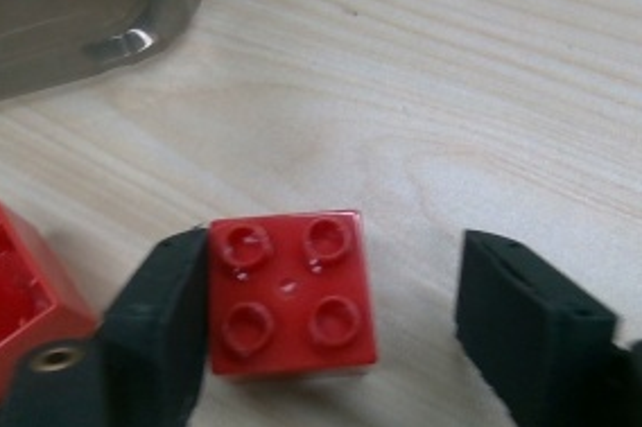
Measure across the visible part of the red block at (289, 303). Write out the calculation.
Real size ≈ 2.8 cm
Opposite edges: (282, 216), (295, 374)
Size in the image = sqrt((295 - 282)^2 + (374 - 216)^2) = 159 px
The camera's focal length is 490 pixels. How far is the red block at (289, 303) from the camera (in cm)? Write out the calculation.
Distance = focal length * real size / size in the image = 490 * 2.8 / 159 = 8.6 cm
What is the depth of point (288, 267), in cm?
8.7
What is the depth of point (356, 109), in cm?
13.6
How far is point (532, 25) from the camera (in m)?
0.144
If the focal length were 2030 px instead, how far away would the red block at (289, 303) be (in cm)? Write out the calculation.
Distance = focal length * real size / size in the image = 2030 * 2.8 / 159 = 35.7 cm
